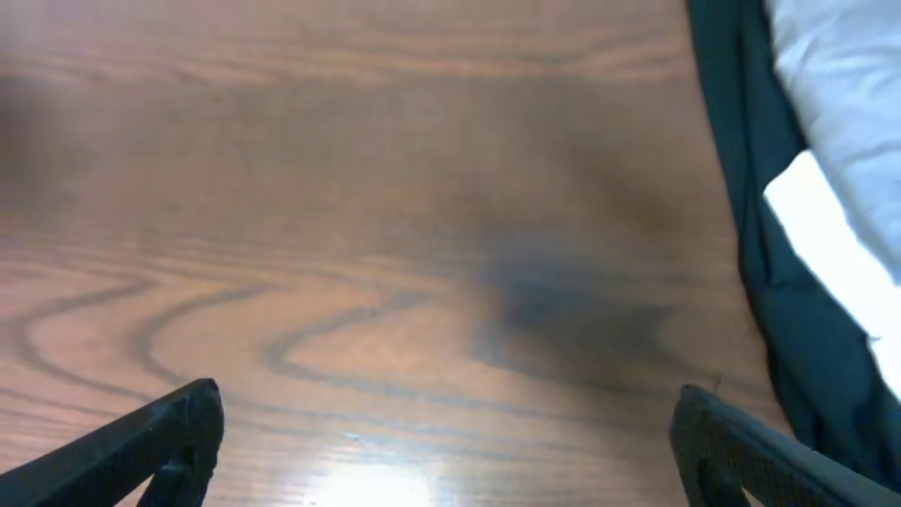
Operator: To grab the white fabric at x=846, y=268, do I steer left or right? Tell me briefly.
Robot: To reach the white fabric at x=846, y=268, the hand has to go right.
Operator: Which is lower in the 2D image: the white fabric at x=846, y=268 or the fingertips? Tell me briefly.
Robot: In the 2D image, the fingertips appear lower than the white fabric at x=846, y=268.
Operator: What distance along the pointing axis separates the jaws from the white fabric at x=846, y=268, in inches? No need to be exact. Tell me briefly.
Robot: To be level with the white fabric at x=846, y=268, the gripper must still advance 6 inches.
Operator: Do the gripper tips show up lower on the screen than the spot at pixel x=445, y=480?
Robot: No.
